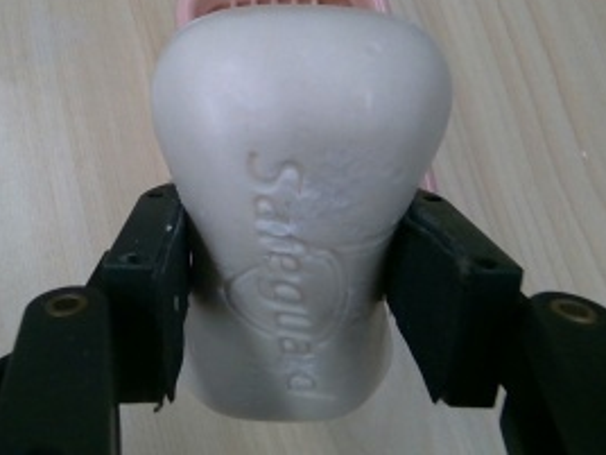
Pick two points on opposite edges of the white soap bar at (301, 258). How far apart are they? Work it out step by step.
Real size ≈ 7.4 cm
Edges: (301, 7), (301, 419)
Size in pixels = 419 − 7 = 412 px
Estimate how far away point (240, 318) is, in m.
0.088
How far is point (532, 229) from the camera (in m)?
0.211
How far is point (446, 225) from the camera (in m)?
0.082
